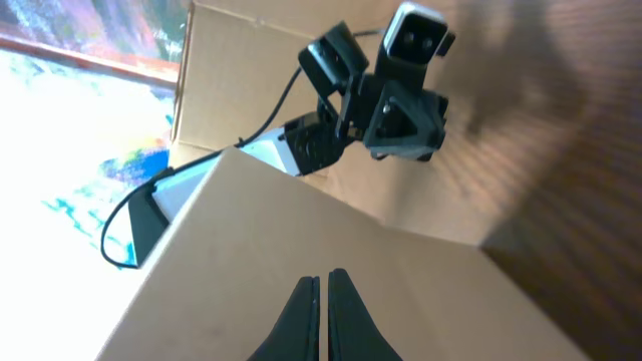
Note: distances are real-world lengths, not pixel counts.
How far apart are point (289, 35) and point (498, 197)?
2.593ft

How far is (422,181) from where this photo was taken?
0.414 m

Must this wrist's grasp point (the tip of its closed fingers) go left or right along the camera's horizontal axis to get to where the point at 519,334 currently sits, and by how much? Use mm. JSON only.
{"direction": "right", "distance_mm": 122}

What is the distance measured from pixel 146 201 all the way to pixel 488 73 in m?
0.403

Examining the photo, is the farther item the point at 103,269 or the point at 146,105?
the point at 103,269

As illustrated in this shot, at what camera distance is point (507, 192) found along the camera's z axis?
0.877 ft

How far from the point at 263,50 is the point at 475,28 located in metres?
0.675

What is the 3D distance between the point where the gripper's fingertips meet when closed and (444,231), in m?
0.284

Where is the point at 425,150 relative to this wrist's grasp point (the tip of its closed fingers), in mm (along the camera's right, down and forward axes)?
(82, -56, 152)

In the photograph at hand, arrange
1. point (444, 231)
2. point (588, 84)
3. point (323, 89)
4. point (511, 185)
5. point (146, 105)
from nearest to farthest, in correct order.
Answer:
point (588, 84)
point (511, 185)
point (444, 231)
point (323, 89)
point (146, 105)

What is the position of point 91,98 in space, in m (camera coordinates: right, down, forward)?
(-0.664, -0.236, 0.947)

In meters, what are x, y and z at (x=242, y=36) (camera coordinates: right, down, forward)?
(-0.211, -0.396, 0.902)

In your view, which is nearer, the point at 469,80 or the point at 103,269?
the point at 469,80

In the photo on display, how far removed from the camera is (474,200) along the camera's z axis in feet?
1.003

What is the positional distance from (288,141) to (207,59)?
67.8 centimetres

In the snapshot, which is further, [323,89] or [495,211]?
[323,89]

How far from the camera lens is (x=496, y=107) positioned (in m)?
0.302

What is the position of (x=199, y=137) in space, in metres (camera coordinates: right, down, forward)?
(-0.365, -0.126, 0.999)

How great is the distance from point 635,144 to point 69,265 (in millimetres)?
1429

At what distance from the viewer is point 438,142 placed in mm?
236

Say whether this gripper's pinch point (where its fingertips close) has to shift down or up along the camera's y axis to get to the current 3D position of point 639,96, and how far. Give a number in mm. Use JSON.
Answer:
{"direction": "up", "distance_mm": 81}

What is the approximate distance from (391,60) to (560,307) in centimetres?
22.4

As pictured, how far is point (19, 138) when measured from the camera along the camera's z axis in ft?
3.153

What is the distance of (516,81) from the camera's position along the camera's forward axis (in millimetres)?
282

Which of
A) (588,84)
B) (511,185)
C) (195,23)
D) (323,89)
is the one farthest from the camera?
(195,23)

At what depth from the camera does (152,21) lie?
0.882m

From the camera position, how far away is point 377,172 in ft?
1.917
